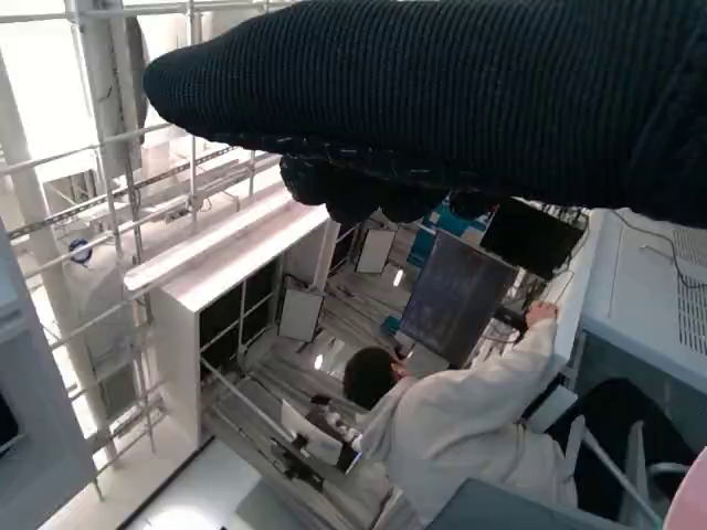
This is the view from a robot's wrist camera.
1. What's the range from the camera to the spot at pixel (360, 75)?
6.3 cm.
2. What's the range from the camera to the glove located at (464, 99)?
6.0 cm.
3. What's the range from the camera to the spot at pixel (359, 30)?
6.3 cm.
